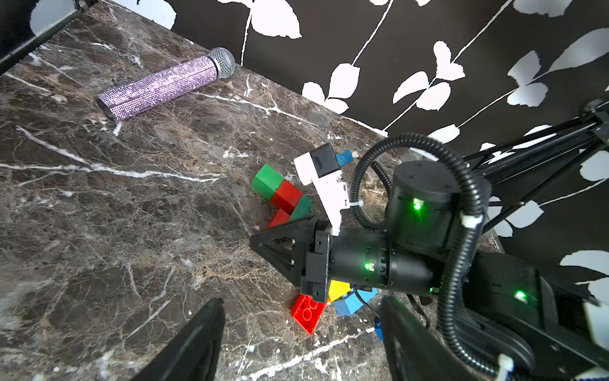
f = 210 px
side-to-side offset of the loose red brick @ (x=308, y=313) from fingertips
Right by 1.2 centimeters.
How far does the loose red brick @ (x=308, y=313) lie from the point of view of this shot?
About 28.0 centimeters.
